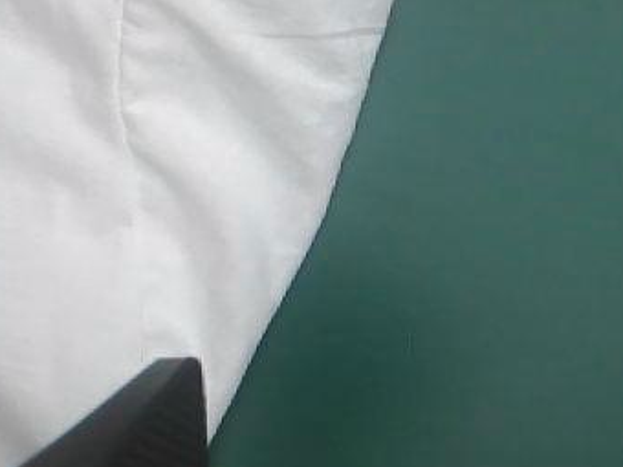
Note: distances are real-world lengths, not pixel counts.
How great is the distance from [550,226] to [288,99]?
0.099 meters

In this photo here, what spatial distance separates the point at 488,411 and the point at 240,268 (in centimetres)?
9.5

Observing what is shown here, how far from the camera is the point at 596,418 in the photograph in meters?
0.301

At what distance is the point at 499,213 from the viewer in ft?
0.998

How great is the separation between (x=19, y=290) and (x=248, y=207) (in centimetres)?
7.1

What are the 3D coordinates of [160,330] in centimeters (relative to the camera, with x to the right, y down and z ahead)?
(-4.6, 3.0, 28.8)

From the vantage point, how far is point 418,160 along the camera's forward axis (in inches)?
12.02

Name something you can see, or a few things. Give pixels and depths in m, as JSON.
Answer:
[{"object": "T-shirt", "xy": [33, 141], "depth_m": 0.287}]

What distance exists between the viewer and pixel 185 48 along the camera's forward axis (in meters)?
0.294

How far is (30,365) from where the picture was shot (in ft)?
0.932

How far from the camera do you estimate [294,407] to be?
30.1cm

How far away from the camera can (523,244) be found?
30.4 cm

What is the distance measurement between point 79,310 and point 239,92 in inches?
3.30

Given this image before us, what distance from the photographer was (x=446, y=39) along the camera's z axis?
30.8cm

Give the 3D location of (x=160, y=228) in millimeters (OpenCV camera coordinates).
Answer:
(-47, -2, 290)
